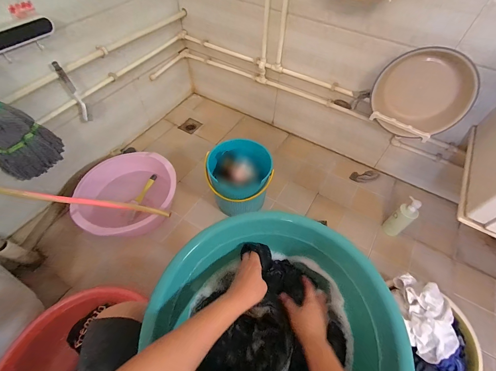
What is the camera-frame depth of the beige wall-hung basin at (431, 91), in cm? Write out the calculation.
Edges: (371, 91), (479, 91)
Physical size across the line of sight ≈ 36.3 cm
Apparent size = 479 - 371 = 108 px
Focal length ≈ 250 px
Depth = focal length × physical size / apparent size = 250 × 36.3 / 108 = 84.0 cm
